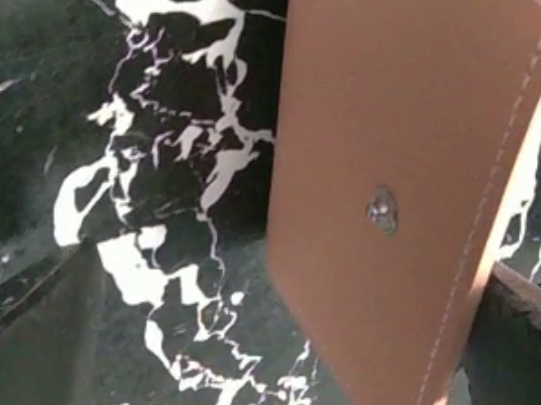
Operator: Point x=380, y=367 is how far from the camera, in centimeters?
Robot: Approximately 16.1 centimeters.
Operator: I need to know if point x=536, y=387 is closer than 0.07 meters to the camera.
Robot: no
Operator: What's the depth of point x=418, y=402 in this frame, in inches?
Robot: Roughly 5.9 inches from the viewpoint.
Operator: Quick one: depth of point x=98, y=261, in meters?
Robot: About 0.177 meters.
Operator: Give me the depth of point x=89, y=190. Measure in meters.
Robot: About 0.166 meters from the camera.
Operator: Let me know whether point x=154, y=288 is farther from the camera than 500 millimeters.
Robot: no
